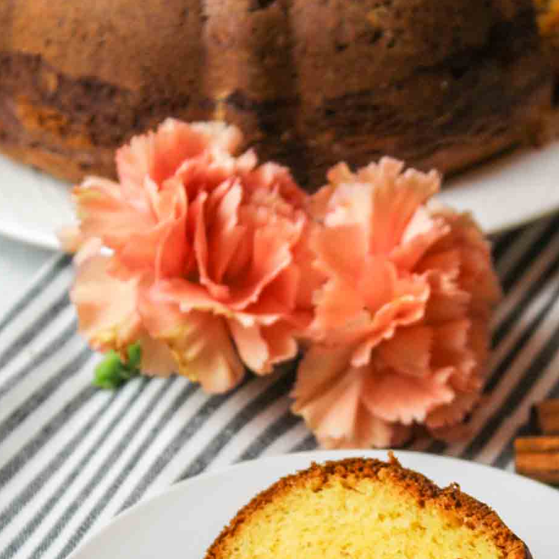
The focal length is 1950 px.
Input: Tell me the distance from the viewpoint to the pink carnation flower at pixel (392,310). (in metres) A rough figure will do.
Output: 0.52 metres.
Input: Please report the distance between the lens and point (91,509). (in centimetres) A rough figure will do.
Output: Around 53 centimetres.
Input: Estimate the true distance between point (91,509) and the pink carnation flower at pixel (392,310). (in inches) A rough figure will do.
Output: Looks like 4 inches.
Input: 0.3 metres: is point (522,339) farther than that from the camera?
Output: Yes.
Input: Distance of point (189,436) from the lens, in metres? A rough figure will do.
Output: Its depth is about 0.55 metres.
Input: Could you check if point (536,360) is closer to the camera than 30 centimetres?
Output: No.
